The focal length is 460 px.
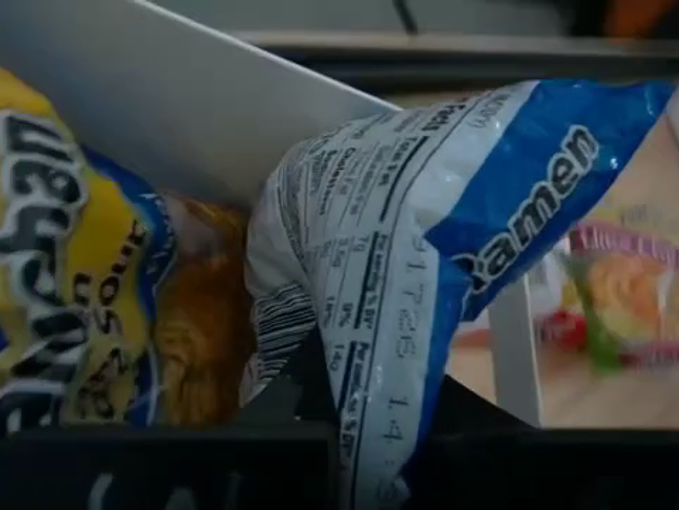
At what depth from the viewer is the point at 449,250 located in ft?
0.232

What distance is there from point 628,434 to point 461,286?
35 mm

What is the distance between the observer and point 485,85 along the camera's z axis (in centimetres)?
27.7

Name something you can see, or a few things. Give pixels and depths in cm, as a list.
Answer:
- blue-yellow noodle packet [43, 241]: 8.5 cm

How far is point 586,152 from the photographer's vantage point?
76mm

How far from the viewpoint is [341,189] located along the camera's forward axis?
8.1 centimetres

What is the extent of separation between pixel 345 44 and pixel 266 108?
0.113 meters

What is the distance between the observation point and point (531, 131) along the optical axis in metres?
0.074

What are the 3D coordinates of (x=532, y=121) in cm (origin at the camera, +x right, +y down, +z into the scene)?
(3.0, -2.1, 7.5)

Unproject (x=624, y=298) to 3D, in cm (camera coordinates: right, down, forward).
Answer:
(14.0, 2.1, 23.4)

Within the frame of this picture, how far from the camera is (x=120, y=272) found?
0.101 m

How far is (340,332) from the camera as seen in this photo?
2.77 inches

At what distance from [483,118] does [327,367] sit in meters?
0.047

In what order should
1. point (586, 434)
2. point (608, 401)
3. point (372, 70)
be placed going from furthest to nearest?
point (608, 401) > point (372, 70) > point (586, 434)

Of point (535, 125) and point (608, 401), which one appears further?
point (608, 401)

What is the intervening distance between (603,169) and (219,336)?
103mm

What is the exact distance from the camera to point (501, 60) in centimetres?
28.8

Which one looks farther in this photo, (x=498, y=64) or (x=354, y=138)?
(x=498, y=64)
